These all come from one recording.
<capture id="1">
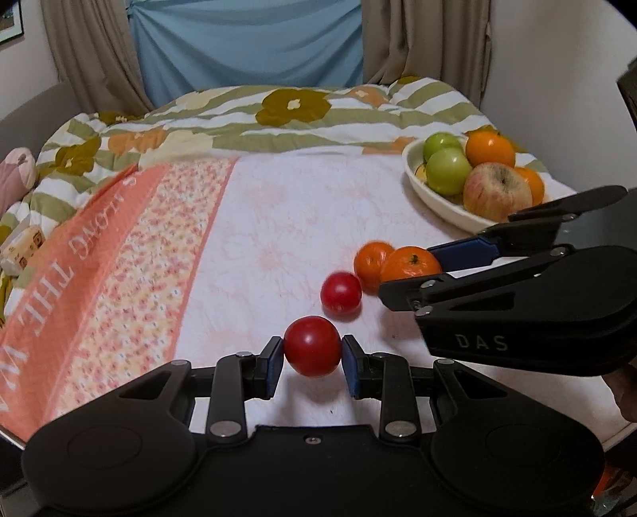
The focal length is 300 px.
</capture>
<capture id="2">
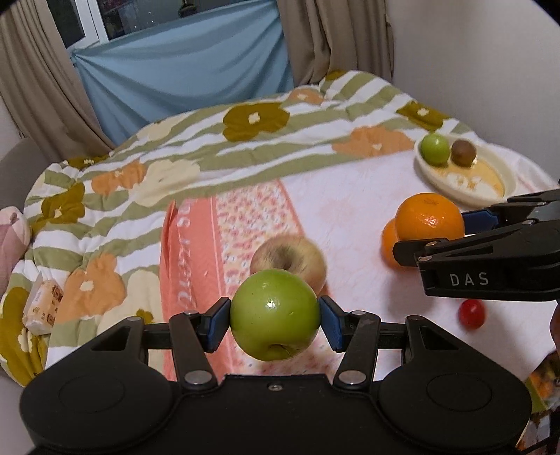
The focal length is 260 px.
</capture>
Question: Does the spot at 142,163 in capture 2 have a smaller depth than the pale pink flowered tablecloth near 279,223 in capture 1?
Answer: no

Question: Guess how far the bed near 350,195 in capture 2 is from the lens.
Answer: about 36.0 cm

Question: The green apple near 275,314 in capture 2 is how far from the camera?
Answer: about 12.4 cm

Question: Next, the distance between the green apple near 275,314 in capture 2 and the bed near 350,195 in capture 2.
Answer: about 27.9 cm

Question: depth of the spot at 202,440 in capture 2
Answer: about 4.0 cm

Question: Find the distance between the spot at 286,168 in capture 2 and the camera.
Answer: about 73.5 cm

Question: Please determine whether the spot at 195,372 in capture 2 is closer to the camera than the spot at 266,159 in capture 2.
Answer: yes

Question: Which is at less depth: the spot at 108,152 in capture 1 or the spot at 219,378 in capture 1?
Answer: the spot at 219,378 in capture 1

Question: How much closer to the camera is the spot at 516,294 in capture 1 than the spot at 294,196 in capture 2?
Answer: 29.9 cm

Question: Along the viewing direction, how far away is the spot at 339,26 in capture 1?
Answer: about 106.3 cm

